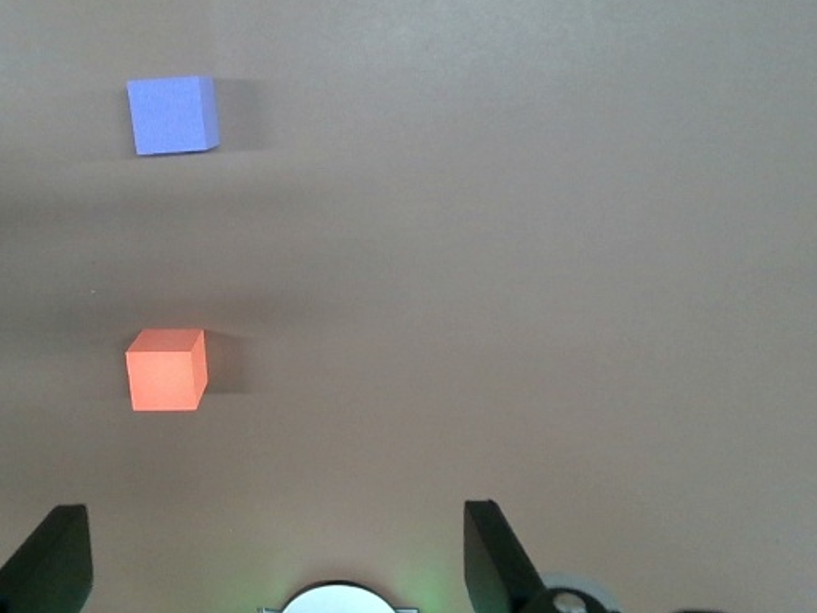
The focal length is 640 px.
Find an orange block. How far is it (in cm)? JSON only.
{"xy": [163, 357], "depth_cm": 59.0}
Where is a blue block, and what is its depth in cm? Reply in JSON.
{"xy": [175, 107], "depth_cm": 52.2}
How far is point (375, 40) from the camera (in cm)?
55.3
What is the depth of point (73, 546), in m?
0.140
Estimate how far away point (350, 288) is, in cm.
62.0
